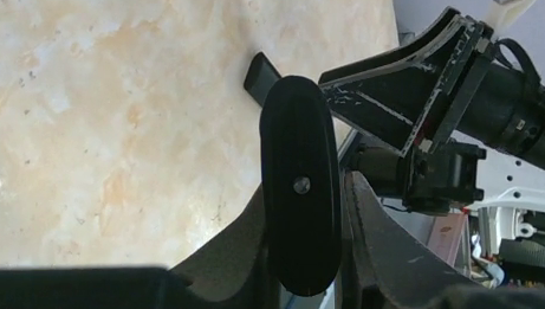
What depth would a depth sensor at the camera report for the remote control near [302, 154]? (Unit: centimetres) 9.5 cm
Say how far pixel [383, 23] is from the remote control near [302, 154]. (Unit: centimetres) 67.2 cm
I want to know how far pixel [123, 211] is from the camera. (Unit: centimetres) 33.6 cm
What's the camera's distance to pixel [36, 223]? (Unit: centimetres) 28.6 cm
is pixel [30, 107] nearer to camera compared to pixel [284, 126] nope
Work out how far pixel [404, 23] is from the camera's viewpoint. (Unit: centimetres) 82.5 cm
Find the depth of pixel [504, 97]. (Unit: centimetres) 33.7 cm
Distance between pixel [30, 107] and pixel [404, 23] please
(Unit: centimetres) 67.9 cm
